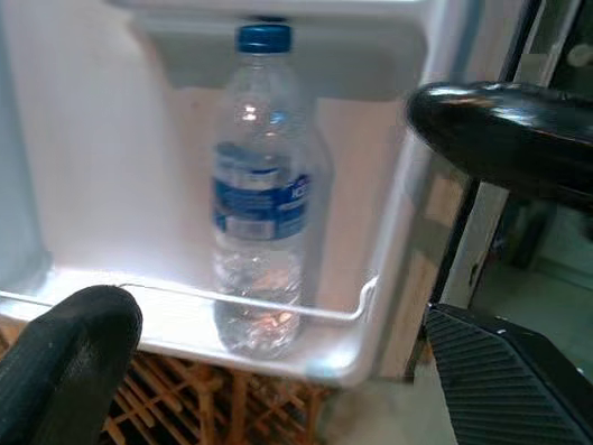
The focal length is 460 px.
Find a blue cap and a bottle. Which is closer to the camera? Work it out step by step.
Blue cap: pixel (258, 38), depth ≈ 26.3 cm
Bottle: pixel (260, 179), depth ≈ 30.6 cm
Compare the depths: 26.3 < 30.6
Answer: blue cap
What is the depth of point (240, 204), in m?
0.32
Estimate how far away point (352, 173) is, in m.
0.32
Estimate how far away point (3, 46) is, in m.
0.34
